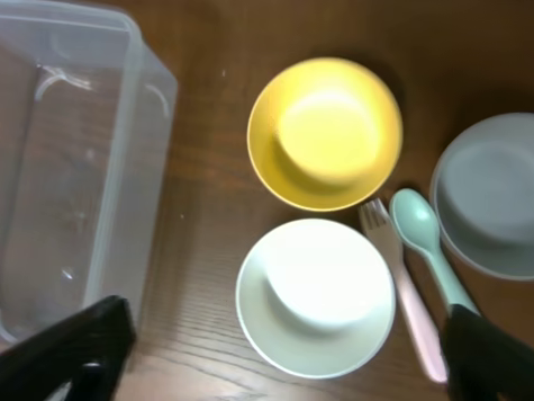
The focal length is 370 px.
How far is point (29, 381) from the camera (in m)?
0.06
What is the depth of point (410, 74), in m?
0.32
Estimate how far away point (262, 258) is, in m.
0.30
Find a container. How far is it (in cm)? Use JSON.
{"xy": [52, 86], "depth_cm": 36.8}
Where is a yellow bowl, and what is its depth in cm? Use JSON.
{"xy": [324, 123], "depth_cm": 32.7}
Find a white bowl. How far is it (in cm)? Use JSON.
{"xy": [316, 311], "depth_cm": 32.1}
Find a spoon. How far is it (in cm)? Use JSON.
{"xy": [416, 225], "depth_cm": 30.7}
